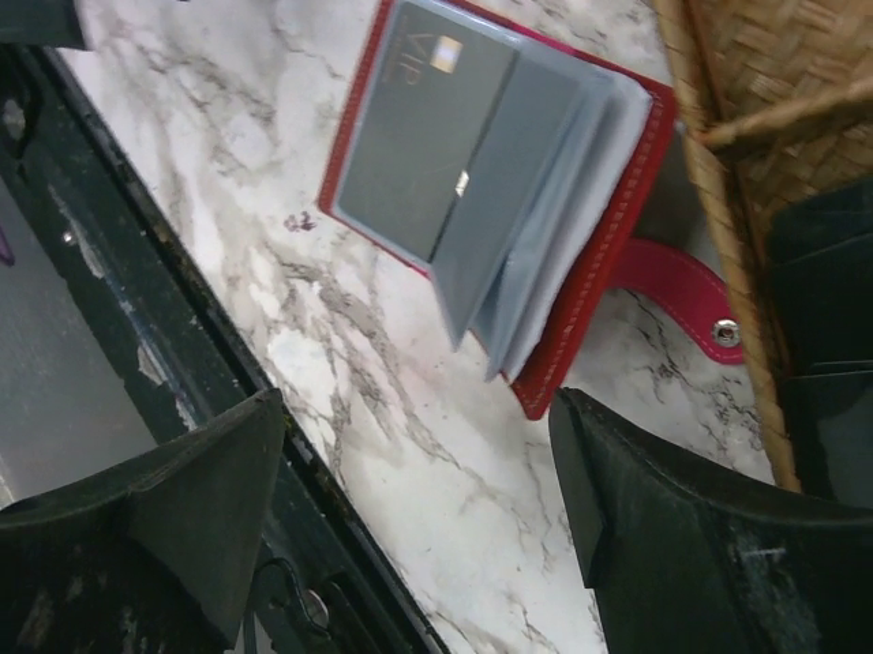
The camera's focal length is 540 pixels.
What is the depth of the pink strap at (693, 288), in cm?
18.3
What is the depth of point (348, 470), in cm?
29.6
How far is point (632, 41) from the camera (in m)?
0.172
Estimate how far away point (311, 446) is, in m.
0.309
